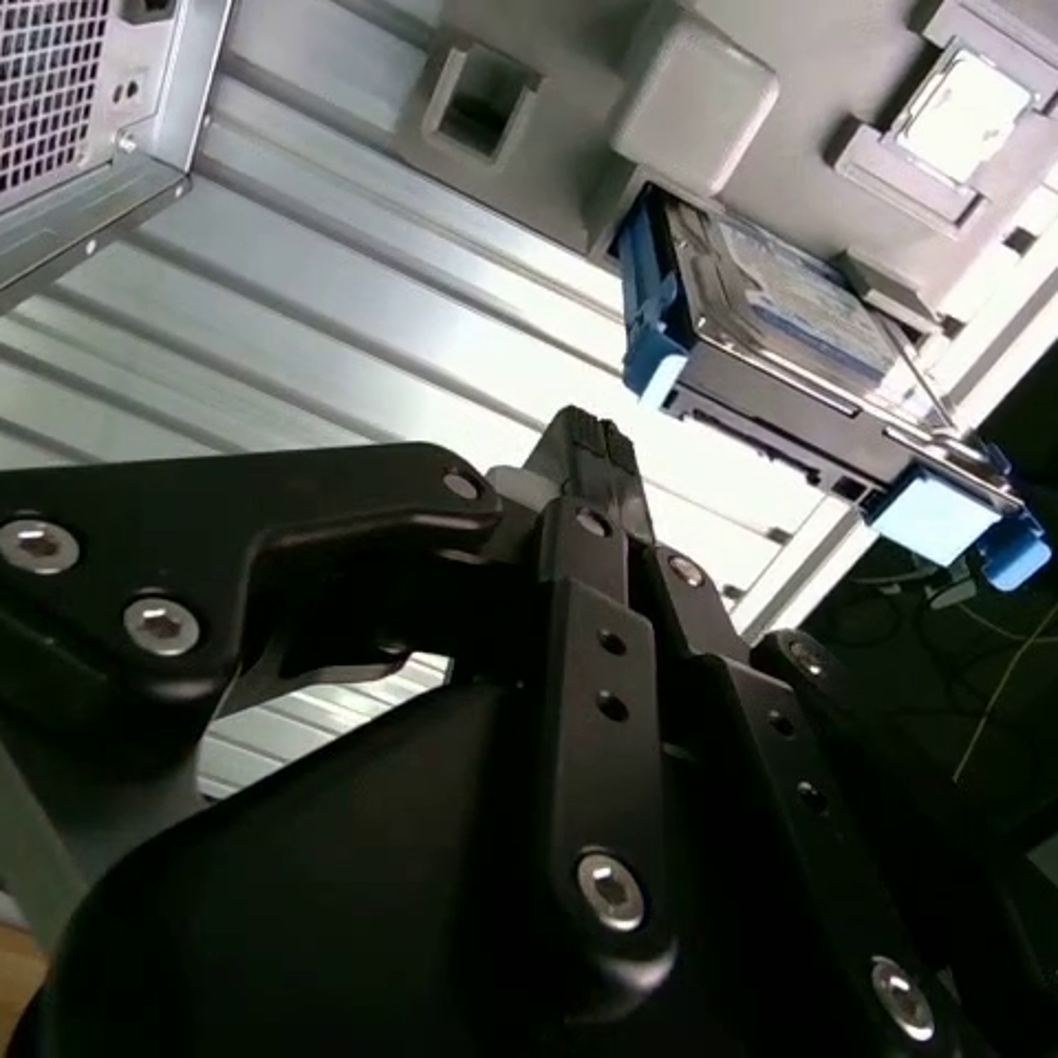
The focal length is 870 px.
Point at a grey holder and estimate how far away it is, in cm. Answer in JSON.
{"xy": [706, 100], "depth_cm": 18.2}
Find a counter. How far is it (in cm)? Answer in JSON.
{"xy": [329, 287], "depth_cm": 36.2}
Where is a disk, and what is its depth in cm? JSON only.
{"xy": [790, 300], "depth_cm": 26.2}
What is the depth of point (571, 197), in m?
0.33
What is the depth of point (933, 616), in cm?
145.4
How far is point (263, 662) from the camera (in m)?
0.10
